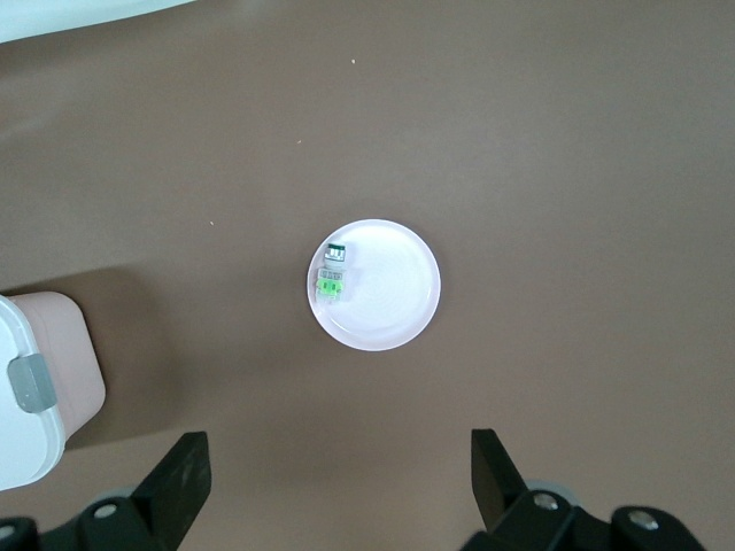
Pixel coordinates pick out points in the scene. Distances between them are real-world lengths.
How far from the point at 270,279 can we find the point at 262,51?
0.311m

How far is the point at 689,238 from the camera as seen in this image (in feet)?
2.029

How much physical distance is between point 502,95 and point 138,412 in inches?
27.57

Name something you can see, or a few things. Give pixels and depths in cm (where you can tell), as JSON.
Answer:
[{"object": "green-and-clear component", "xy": [334, 272]}, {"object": "box", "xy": [33, 396], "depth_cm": 49.9}, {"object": "pink plate", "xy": [395, 287], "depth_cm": 63.4}]

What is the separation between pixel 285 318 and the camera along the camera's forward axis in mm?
646

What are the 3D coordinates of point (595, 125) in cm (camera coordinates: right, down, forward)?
(30.7, -20.6, 60.0)

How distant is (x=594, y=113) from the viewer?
1.959 ft

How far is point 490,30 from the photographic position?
58.5 centimetres

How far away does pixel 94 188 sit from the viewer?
2.048 feet

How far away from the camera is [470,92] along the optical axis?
59.7 cm

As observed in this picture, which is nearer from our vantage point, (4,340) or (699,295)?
(4,340)

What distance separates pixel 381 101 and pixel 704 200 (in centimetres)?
46.7

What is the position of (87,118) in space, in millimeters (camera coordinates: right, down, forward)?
(-391, -220, 611)

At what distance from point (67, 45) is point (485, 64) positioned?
0.566 m

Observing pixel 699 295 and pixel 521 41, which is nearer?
pixel 521 41

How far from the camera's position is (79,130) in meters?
0.613

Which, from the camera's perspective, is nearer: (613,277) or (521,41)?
(521,41)

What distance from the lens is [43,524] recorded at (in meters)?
0.699
